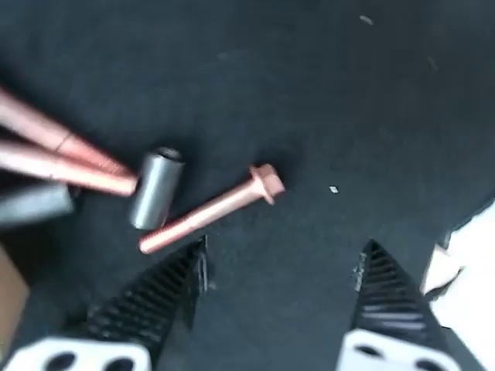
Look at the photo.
In this image, the depth of the copper bolt is roughly 18 centimeters.
By my estimate, the grey sleeve is 16 centimeters from the camera.
